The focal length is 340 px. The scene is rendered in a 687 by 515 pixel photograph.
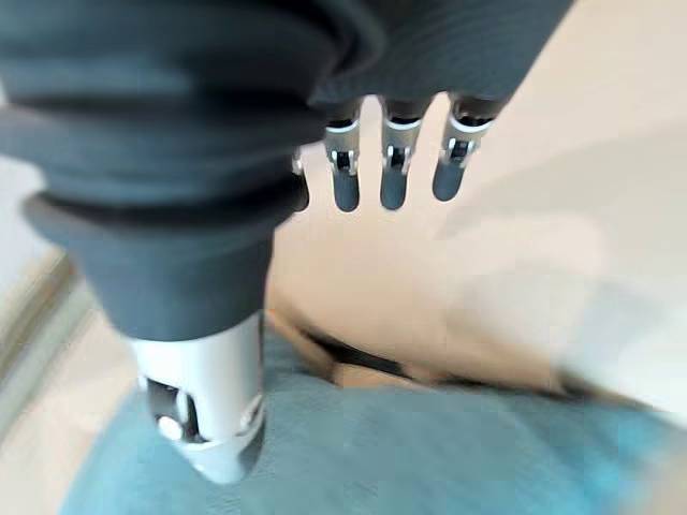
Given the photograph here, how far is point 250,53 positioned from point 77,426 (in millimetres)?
537

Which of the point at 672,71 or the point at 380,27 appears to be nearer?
the point at 380,27

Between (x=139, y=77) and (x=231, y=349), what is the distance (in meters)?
0.048

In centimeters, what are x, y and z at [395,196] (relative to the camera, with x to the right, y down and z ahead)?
(3.5, -4.0, 17.6)

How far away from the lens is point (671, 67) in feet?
0.454

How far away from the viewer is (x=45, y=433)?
1.419 ft

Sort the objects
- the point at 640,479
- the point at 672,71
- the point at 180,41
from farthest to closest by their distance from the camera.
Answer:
the point at 640,479
the point at 672,71
the point at 180,41

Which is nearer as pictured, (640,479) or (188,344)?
(188,344)

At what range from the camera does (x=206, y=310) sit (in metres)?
0.061

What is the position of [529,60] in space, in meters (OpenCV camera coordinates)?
(0.042, -0.045, 0.071)

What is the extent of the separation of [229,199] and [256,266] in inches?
0.60

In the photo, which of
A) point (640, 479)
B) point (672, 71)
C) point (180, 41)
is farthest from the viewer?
point (640, 479)

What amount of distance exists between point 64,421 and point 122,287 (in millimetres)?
520

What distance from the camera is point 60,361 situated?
0.457 m

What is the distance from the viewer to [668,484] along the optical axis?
0.513 ft

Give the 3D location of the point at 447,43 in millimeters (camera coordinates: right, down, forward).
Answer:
(22, -43, 63)

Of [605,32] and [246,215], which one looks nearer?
[246,215]

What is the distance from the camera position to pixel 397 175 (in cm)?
16.1

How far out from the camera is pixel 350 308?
1.116 ft

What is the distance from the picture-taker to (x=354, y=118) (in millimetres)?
115

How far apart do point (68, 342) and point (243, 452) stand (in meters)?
0.503

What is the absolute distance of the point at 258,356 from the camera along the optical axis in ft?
0.259

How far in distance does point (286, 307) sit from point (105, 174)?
1.391 feet
